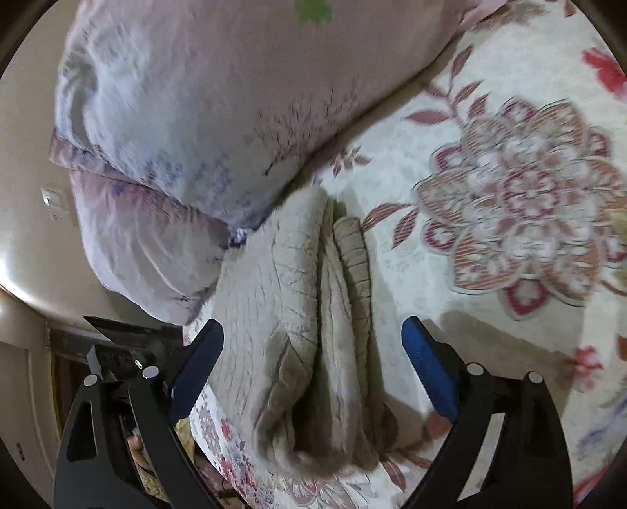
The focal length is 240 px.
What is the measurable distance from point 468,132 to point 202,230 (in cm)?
34.5

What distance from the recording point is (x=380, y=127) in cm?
18.1

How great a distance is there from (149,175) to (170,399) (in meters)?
0.276

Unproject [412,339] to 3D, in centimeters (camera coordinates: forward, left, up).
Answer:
(10.3, -4.7, -4.0)

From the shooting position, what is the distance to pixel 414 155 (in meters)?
0.152

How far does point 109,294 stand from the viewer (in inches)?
34.21

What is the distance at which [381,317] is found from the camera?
15.4cm

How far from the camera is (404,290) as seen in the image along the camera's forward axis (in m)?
0.144

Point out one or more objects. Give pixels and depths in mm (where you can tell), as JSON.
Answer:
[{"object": "floral bedspread", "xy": [510, 219], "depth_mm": 96}, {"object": "cream cable-knit garment", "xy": [298, 313]}]

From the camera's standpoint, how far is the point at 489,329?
95mm

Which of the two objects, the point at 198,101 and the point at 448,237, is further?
the point at 198,101

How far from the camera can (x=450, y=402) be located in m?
0.064

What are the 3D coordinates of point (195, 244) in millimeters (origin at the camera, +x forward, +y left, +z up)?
(341, 182, 17)

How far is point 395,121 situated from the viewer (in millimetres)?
169

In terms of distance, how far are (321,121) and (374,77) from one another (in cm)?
6.4

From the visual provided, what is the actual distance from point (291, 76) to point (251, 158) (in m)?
0.094

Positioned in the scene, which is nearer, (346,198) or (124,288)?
(346,198)

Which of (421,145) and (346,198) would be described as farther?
(346,198)
